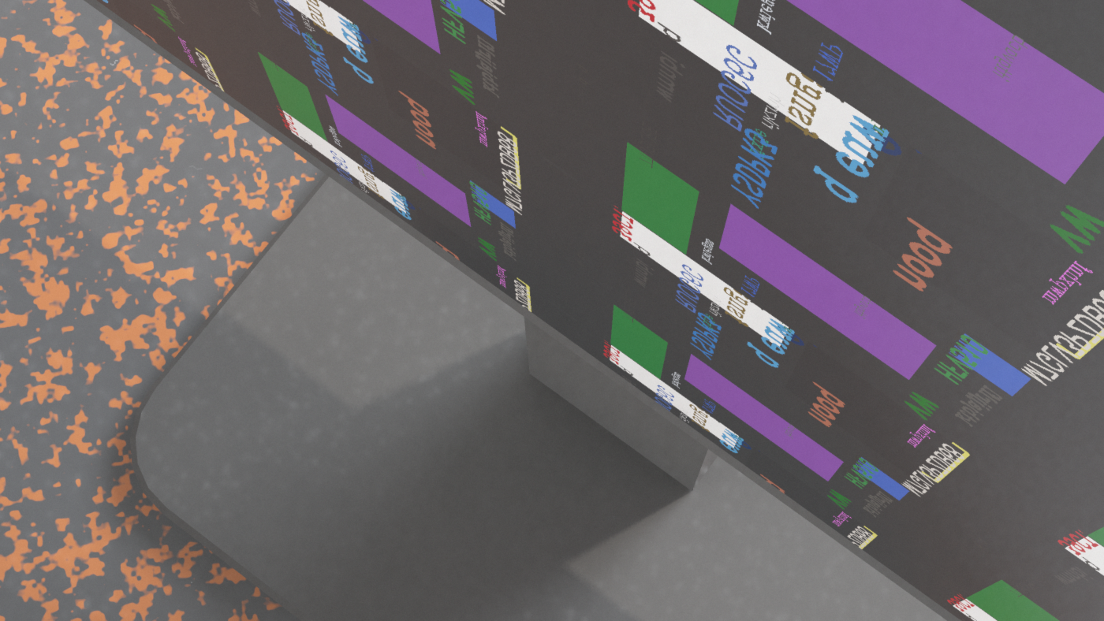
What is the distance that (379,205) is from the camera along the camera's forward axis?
38.9 cm

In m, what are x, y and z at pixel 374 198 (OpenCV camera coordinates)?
(-0.038, -0.024, 0.384)

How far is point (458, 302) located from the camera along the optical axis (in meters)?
0.503

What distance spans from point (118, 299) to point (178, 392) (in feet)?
0.123

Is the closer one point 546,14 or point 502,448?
point 546,14

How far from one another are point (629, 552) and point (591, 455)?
1.12 inches

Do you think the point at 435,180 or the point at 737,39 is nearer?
the point at 737,39

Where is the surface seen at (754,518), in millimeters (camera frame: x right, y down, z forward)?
(55, 56, 486)

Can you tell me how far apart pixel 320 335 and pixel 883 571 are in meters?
0.191

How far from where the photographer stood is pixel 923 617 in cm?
47.9

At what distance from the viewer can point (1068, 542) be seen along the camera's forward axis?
0.886 feet

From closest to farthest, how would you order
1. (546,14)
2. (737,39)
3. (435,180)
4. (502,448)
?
(737,39) → (546,14) → (435,180) → (502,448)

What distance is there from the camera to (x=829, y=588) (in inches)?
18.94

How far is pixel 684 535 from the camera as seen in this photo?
0.485 meters

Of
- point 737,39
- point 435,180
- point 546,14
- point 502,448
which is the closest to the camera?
point 737,39

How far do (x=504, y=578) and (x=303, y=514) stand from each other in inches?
2.25

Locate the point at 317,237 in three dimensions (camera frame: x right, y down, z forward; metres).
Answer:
(-0.066, -0.021, 0.508)

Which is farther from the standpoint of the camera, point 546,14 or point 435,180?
point 435,180

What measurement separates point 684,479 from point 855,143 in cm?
29.1

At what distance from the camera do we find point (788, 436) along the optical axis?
1.071ft

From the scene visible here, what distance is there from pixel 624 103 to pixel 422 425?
270 millimetres

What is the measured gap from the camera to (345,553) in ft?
1.591

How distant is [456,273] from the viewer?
0.505 meters
